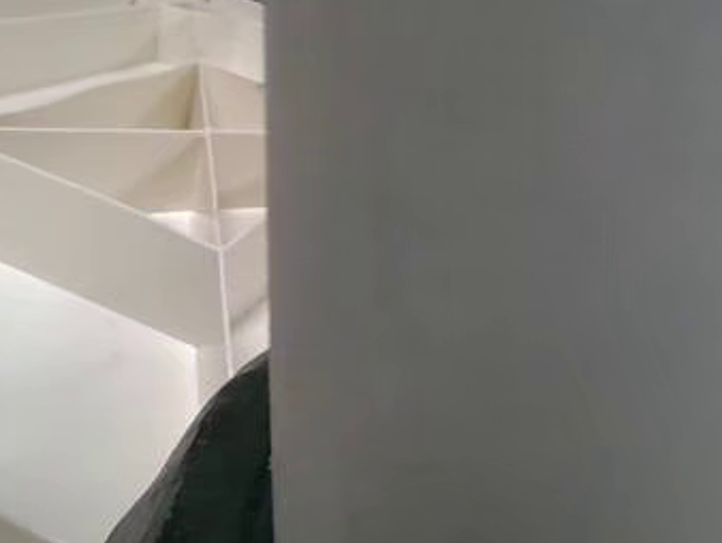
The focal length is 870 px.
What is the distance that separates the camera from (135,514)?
6.4cm

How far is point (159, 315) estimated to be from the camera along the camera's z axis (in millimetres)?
268

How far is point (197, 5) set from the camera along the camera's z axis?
0.52 metres

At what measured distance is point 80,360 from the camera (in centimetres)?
23.9

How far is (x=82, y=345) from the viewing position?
0.805 feet

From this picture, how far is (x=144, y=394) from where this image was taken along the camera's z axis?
232 mm

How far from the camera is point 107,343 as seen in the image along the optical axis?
0.25 metres

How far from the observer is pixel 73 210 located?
0.919 ft
